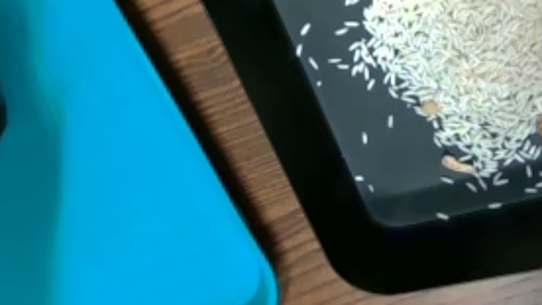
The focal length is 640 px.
Measured from the camera, is the surface at (491, 20) farther than the surface at (26, 61)? -> no
Measured from the camera, is the surface at (362, 227) farther than the surface at (136, 264)? -> no
Give me the range from the camera to the surface at (132, 191). (in inches) Digits only. -> 14.7
Less than 10 inches from the camera: is that where the surface at (181, 221) is? -> no
Checking: how far is the surface at (36, 195) from my camera right now? (in inches) Digits only. -> 15.8
